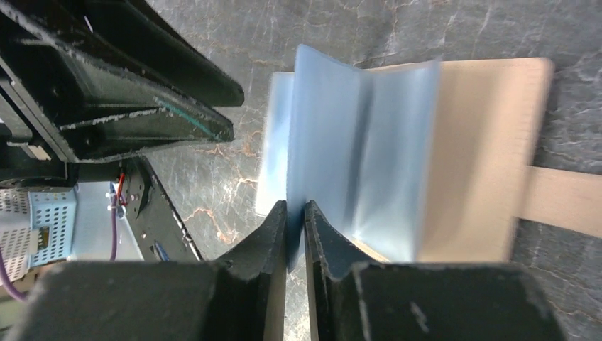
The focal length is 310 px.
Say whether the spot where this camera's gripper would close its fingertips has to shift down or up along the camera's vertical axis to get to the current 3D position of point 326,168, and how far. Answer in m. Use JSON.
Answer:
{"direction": "up", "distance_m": 0.018}

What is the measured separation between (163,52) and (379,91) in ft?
0.39

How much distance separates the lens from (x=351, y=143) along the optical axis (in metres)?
0.16

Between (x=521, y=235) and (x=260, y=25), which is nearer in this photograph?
(x=521, y=235)

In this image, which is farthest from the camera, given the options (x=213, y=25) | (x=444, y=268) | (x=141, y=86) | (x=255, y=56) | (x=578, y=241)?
(x=213, y=25)

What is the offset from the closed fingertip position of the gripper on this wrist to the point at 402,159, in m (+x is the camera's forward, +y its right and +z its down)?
(0.003, 0.053, -0.023)

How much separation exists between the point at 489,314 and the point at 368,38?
6.74 inches

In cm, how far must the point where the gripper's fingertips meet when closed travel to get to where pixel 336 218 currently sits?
2.5

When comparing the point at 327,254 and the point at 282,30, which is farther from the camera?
the point at 282,30

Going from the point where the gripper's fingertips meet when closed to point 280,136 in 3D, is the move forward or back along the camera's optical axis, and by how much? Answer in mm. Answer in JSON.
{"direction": "forward", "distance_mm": 72}

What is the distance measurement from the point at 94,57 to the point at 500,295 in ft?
0.50

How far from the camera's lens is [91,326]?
0.03 metres

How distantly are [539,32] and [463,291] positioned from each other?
0.451 ft

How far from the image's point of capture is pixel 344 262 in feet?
0.25

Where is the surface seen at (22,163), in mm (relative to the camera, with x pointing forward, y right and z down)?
(349, -318, -10)

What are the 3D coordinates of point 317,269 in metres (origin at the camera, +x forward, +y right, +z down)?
(0.072, 0.004, 0.023)

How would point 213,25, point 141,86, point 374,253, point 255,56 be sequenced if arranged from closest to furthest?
point 141,86
point 374,253
point 255,56
point 213,25

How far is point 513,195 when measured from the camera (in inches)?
5.09

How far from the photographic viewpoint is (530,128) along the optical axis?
12.5cm

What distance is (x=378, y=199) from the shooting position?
0.530 ft

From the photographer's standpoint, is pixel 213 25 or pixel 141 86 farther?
pixel 213 25

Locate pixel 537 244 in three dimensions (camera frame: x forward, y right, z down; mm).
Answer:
(124, 97, 30)

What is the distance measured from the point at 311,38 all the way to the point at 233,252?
16.6cm

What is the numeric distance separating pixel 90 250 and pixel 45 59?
0.66 meters

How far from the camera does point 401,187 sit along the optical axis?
153 millimetres

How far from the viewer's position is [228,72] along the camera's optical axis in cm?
27.4

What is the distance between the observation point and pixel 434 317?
0.03 meters
